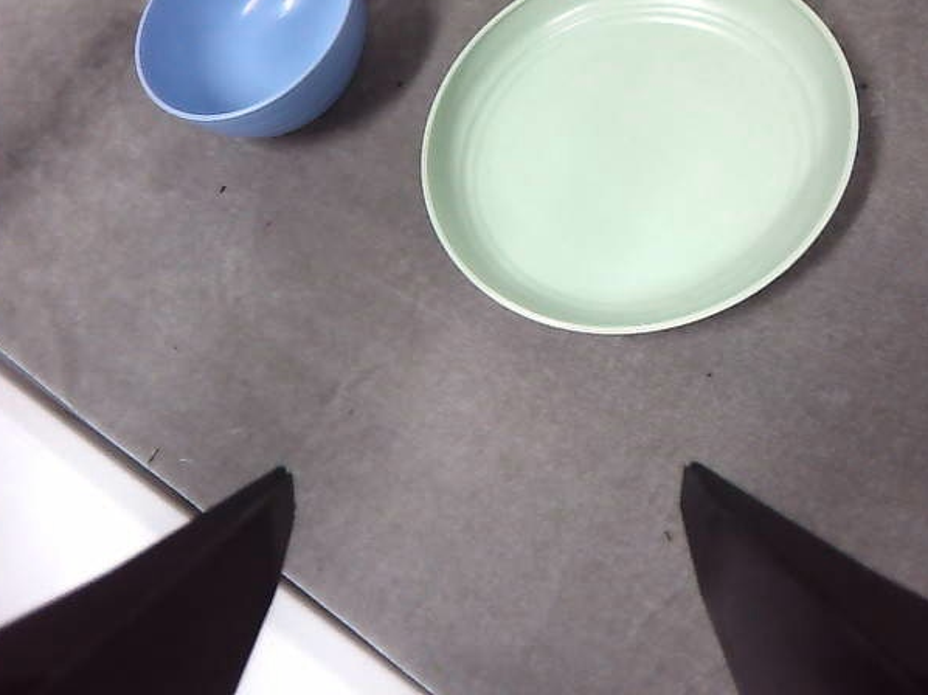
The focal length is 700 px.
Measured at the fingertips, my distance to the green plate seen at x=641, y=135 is 275 millimeters.
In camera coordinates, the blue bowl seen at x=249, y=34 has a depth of 439 millimeters.
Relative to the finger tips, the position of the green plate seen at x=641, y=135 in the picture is higher.
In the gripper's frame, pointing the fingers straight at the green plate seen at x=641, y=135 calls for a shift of 78 millimeters right and 31 millimeters up.
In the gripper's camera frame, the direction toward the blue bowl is up.
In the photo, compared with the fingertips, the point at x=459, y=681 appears lower.
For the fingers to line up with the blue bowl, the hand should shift 149 millimeters left.
